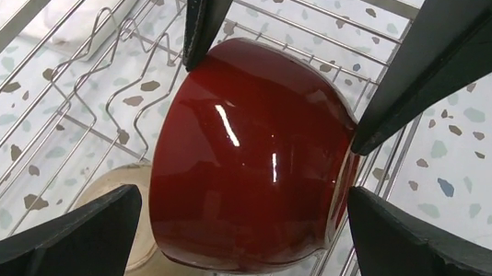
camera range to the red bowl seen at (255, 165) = 12.5 cm.
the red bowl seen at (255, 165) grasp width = 7.6 cm.
